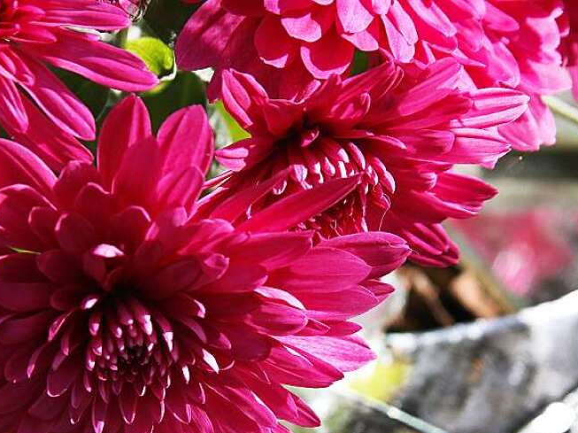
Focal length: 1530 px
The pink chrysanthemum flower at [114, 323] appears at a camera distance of 198 millimetres.
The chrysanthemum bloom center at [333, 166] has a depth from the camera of 197 millimetres.
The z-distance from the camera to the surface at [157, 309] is 200 millimetres.
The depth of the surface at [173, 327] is 202 millimetres.
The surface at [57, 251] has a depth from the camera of 192 millimetres.
